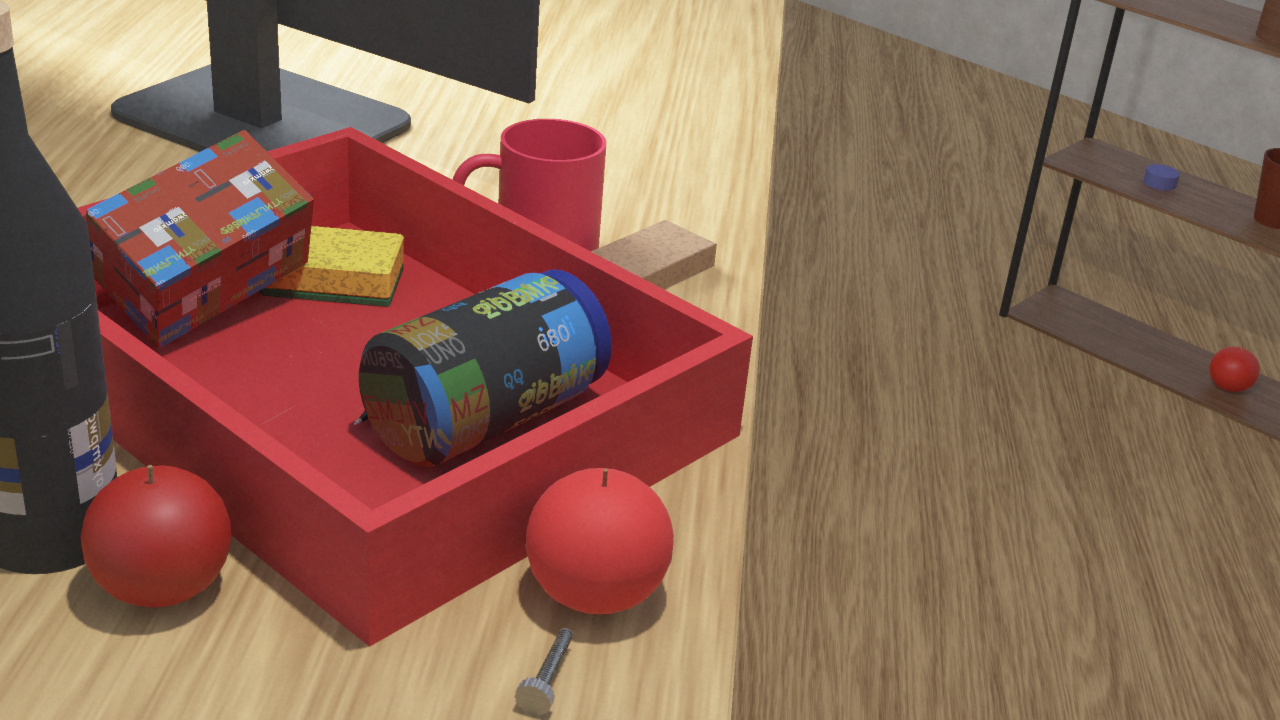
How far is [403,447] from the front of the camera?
93.5 centimetres

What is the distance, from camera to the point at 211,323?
1066mm

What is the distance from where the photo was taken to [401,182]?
1.145 meters

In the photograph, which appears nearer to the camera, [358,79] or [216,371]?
[216,371]

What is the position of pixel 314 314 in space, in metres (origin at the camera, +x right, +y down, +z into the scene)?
(-0.227, -0.032, 1.087)

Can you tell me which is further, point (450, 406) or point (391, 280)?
point (391, 280)

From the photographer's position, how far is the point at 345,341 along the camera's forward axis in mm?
1060

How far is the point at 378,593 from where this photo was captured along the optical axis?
2.617 ft

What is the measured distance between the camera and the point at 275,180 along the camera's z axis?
1037 mm

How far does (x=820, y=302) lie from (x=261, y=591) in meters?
1.933

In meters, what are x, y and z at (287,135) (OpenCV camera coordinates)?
(-0.299, -0.190, 1.322)

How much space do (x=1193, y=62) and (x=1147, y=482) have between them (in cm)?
144.9

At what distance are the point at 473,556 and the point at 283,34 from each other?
0.866m

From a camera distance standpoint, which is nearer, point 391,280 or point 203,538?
point 203,538

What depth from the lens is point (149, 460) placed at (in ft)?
3.023

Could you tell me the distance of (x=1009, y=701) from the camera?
1877 mm

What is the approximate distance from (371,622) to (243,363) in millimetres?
287

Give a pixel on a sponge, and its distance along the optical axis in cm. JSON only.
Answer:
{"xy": [345, 268], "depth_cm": 108.9}
